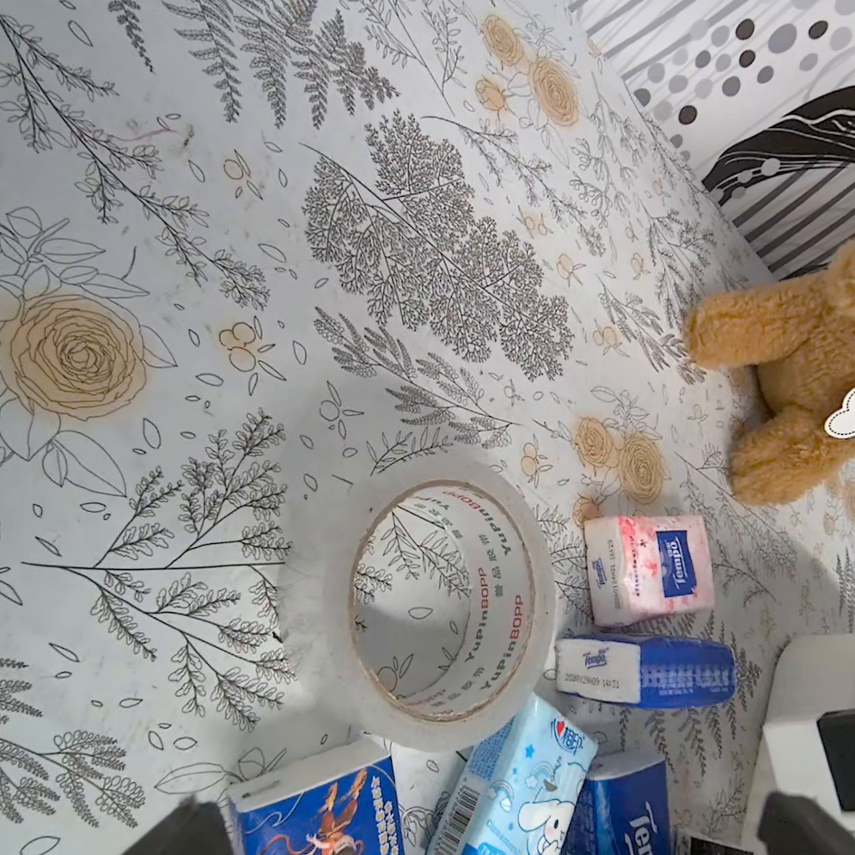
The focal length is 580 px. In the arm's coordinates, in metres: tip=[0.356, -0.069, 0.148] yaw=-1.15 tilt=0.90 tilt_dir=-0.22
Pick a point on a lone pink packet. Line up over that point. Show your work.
Lone pink packet: pixel (647, 571)
Going straight down, the gripper lands at: (243, 720)
Offset right in the picture ≈ 0.183 m
Offset up in the picture ≈ 0.055 m
Picture right, in the arm's axes = (cos(yaw), sin(yaw)) = (cos(-1.15), sin(-1.15)) = (0.408, -0.913)
Picture up, in the arm's axes = (-sin(yaw), cos(yaw)) = (0.913, 0.408)
Move = offset right × picture right + offset up × picture up = 0.183 × (0.408, -0.913) + 0.055 × (0.913, 0.408) = (0.125, -0.145) m
Goal = tip + move = (0.356, -0.069) + (0.125, -0.145) = (0.481, -0.214) m
Distance to move = √(0.125² + (-0.145)²) = 0.191 m
Lined up already (within 0.02 m)? 0.191 ≥ 0.02, so no
